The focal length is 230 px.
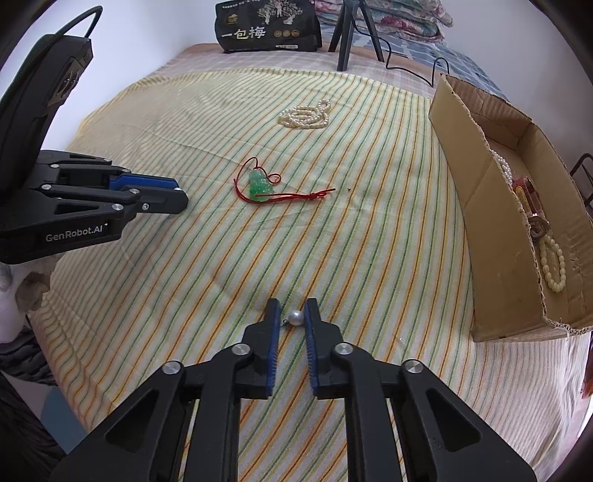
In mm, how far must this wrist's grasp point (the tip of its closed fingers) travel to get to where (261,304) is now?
19

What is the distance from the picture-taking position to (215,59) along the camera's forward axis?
348 mm

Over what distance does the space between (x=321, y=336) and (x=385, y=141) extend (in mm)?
176

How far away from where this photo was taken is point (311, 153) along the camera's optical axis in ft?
0.57

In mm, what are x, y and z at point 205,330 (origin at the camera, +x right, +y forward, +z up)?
(-50, 118, -48)

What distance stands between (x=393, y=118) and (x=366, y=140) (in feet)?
0.21

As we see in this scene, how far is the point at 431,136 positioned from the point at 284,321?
225mm

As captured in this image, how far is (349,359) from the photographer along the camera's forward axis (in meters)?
0.07

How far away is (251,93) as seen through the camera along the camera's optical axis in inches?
9.31

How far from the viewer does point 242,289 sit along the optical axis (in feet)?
0.42

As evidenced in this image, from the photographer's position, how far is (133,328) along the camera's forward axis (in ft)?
0.39

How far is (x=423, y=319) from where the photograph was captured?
11.2cm

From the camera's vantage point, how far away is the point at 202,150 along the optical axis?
187 millimetres

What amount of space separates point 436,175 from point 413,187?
3.2cm

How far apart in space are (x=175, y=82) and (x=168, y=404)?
1.516ft

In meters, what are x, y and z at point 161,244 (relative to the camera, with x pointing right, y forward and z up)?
(-0.094, 0.146, 0.002)

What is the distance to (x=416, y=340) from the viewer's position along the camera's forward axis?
107 mm

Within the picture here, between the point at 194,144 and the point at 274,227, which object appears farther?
the point at 194,144

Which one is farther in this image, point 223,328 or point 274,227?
point 274,227

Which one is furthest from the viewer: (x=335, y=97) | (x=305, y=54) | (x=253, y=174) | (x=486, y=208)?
(x=305, y=54)

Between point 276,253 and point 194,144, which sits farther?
point 194,144

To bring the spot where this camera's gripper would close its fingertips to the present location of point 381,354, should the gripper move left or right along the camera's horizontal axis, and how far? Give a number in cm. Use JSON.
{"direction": "right", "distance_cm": 4.7}

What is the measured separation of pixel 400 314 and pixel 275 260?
0.263 ft

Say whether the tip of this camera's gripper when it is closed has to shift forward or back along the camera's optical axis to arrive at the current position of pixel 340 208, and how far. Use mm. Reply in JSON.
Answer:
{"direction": "forward", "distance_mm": 20}

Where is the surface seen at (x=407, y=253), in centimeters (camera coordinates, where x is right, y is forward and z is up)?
(7.3, 13.1, -0.5)

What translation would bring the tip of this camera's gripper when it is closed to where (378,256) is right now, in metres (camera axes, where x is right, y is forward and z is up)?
(0.051, 0.003, 0.030)

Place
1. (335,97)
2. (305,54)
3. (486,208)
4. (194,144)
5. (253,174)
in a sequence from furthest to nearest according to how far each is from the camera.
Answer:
(305,54)
(335,97)
(194,144)
(253,174)
(486,208)
